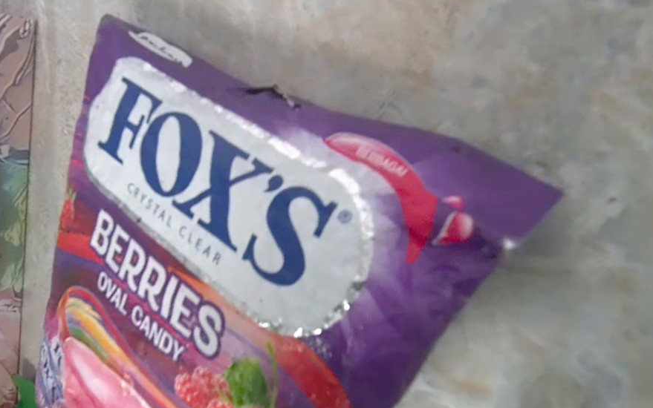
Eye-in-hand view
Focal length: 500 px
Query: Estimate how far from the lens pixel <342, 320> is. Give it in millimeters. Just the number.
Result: 99
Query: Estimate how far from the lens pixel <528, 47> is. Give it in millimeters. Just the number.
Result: 111
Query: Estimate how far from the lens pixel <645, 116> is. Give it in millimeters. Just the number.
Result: 102
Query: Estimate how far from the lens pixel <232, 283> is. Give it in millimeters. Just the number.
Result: 109
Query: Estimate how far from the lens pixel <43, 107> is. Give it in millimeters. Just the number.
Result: 193
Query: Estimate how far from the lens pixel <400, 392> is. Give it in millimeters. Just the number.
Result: 102
